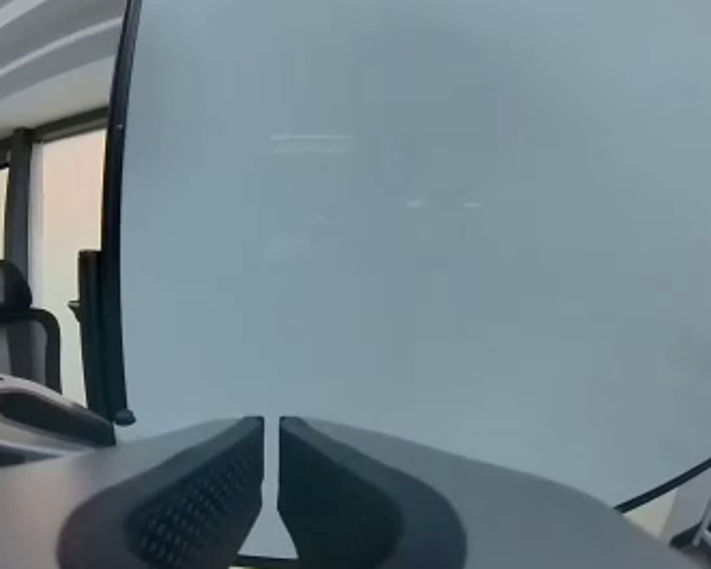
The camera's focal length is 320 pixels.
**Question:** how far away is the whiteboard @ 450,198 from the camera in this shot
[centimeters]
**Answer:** 28.2cm

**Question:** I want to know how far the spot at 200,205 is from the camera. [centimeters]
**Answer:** 24.8cm

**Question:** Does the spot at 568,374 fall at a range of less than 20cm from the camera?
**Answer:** No

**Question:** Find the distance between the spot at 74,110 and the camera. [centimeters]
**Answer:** 87.0cm

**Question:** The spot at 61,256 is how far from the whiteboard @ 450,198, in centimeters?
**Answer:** 153.8cm

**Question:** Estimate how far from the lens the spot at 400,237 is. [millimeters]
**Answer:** 274mm

